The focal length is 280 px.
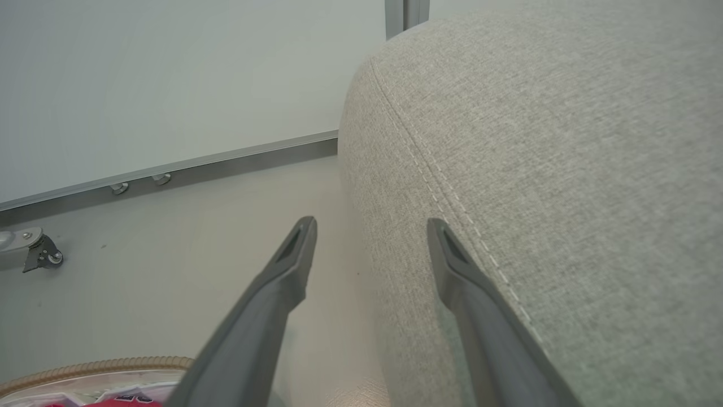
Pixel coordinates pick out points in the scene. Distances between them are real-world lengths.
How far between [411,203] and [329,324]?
34.8 centimetres

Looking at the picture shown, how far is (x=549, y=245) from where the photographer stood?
0.09m

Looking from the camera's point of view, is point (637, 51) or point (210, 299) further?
point (210, 299)

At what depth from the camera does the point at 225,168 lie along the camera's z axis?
0.71m

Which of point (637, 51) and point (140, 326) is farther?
point (140, 326)

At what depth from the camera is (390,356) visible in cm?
14.4

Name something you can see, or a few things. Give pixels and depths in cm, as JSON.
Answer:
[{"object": "seat", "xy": [565, 141], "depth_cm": 10.8}, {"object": "floor", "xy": [169, 255], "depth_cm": 55.1}]

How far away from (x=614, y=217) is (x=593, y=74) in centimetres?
8.4

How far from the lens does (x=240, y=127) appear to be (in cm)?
56.6

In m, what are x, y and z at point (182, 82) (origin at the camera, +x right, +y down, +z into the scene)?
(-0.322, -0.256, 0.486)

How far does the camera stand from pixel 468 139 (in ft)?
0.43

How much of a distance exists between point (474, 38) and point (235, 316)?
213 millimetres

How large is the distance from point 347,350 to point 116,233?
0.59 m

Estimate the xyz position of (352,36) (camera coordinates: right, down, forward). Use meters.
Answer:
(-0.017, -0.332, 0.482)

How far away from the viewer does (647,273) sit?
0.07 meters

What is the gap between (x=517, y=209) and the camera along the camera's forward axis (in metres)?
0.10

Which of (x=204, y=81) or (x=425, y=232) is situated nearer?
(x=425, y=232)

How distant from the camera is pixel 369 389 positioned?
37.4cm
